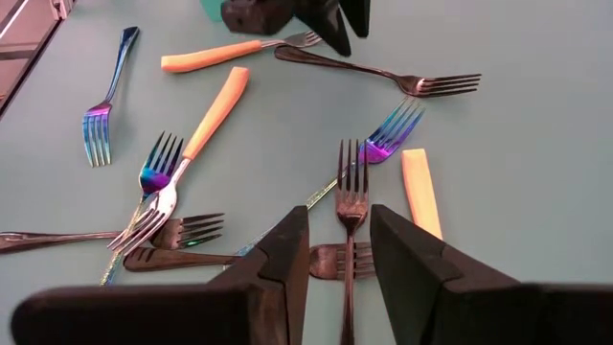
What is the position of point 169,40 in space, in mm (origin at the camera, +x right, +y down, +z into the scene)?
(-167, -161, 375)

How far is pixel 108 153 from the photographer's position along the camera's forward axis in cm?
29.5

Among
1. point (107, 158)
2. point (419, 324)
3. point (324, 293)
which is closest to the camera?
point (419, 324)

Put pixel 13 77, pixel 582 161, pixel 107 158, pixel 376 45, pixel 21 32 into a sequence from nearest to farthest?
pixel 582 161, pixel 107 158, pixel 376 45, pixel 13 77, pixel 21 32

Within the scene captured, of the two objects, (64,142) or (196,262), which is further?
(64,142)

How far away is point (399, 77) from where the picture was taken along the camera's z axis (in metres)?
0.30

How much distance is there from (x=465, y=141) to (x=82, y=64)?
43.2 cm

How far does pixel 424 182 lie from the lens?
0.24 meters

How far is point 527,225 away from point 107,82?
0.43m

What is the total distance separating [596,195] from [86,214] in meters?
0.41

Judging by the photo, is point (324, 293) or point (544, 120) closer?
point (324, 293)

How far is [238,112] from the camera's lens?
30.7 cm

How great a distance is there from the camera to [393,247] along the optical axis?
81 mm

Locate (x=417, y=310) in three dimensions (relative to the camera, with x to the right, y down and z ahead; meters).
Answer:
(0.025, 0.031, 0.070)

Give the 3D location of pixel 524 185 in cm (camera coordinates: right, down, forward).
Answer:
(17.0, 1.0, 23.8)

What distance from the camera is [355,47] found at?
13.09 inches

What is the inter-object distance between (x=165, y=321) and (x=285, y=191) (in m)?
0.23

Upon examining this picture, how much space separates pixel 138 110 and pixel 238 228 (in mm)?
181

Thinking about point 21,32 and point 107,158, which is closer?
point 107,158

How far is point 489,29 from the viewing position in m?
0.32

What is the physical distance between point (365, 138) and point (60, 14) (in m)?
0.46

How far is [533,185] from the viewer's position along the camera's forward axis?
238mm

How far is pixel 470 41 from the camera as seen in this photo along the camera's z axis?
1.043ft
